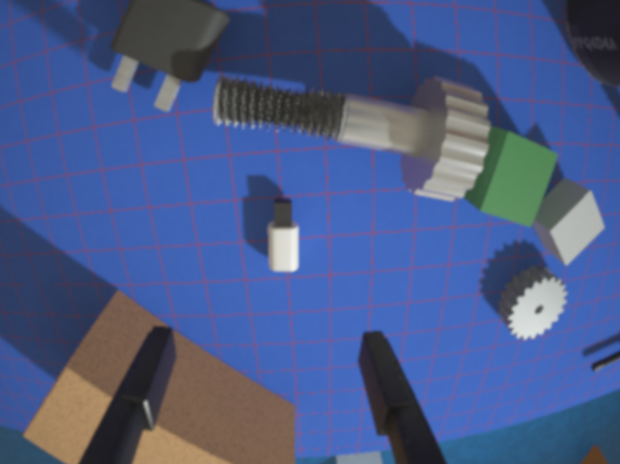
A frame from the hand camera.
Operator: Work out how far the gear at (532, 301) is from the camera's viewpoint. Round it.
Robot: Roughly 0.19 meters.
Operator: Please report the distance between the lens and the plug at (283, 236). Round it.
Robot: It's about 0.17 meters away.
Operator: Check which of the box at (198, 425) and the point at (609, 416) is farther from the camera.
Robot: That would be the point at (609, 416).
Operator: Quick one: the block at (512, 177) nearer the lens than the point at (6, 342)?
Robot: Yes.
Operator: camera to the point at (434, 67) distance pls
Round it.
Robot: It's 0.16 meters away.
Operator: Can you estimate how far the point at (420, 148) is from the block at (512, 177)? Round it.
Robot: About 0.05 meters.
Operator: 0.3 meters — is the bolt at (378, 124) closer than that to the camera?
Robot: Yes.
Operator: What's the as-the-crow-flies distance from the point at (434, 67) to the plug at (283, 236)? Round it.
Robot: Estimated: 0.10 meters.
